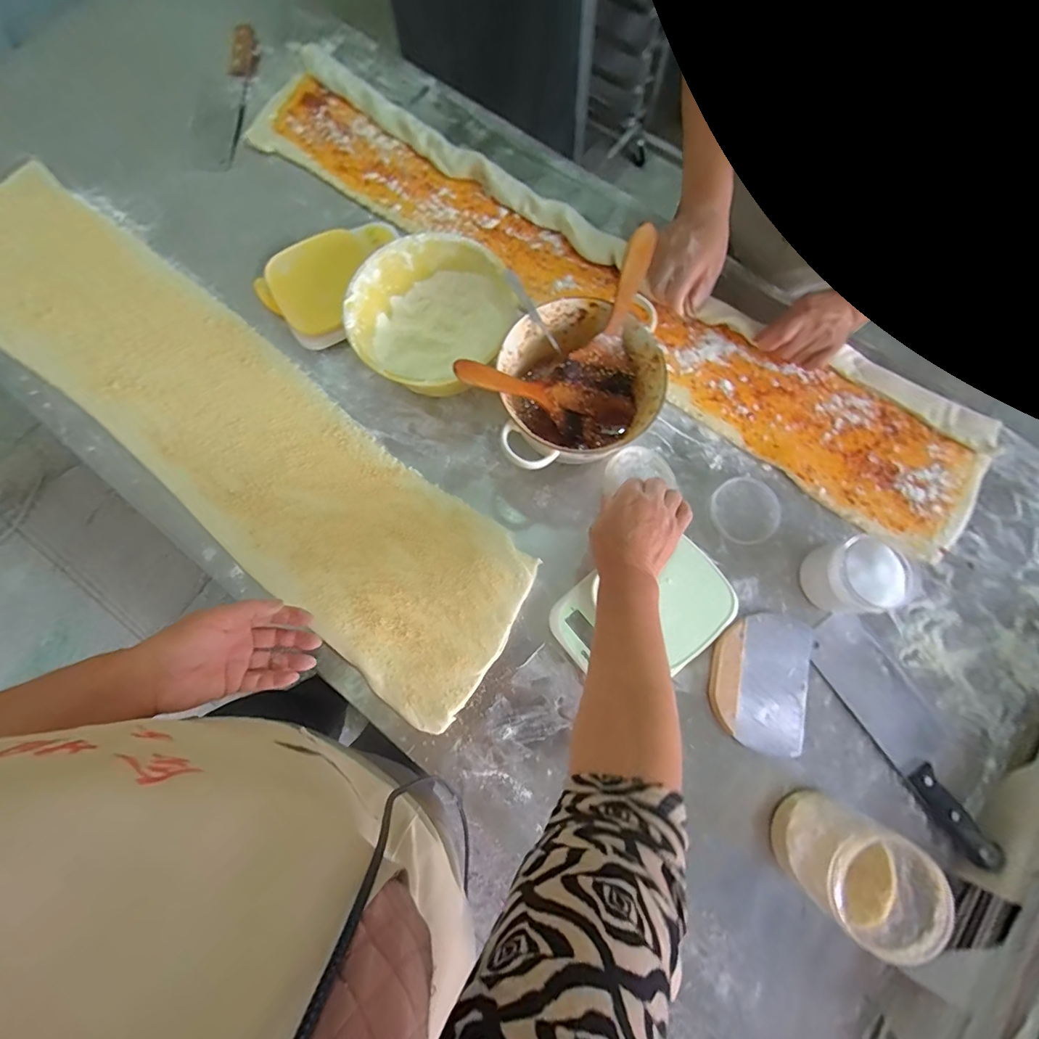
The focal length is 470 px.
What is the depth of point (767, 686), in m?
0.540
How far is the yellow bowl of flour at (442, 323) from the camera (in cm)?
61.2
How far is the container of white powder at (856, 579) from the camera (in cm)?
54.4
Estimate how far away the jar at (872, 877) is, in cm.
46.0
